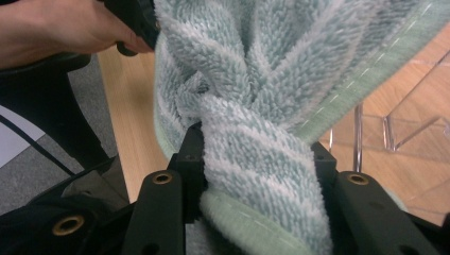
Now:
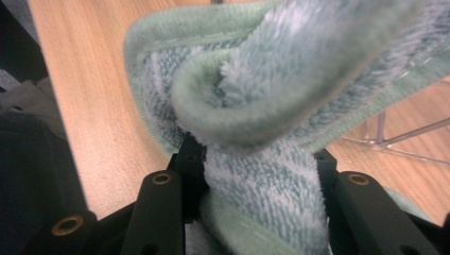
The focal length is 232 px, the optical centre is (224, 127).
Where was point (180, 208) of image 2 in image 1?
on the gripper
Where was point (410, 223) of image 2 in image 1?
on the gripper
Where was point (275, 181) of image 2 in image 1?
moved
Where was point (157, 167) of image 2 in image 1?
hidden
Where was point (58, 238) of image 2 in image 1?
on the gripper
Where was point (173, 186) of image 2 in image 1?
on the gripper
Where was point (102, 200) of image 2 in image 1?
out of view
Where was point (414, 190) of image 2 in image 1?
out of view
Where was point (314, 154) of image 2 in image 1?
on the gripper
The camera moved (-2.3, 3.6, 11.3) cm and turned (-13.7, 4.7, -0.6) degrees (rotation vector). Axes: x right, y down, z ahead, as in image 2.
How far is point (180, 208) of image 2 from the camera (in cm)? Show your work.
Same point in image 1: it moves with the camera, so can't triangulate
Depth ≈ 5.8 cm
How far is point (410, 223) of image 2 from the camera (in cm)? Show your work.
Same point in image 1: it moves with the camera, so can't triangulate
Depth ≈ 5.2 cm
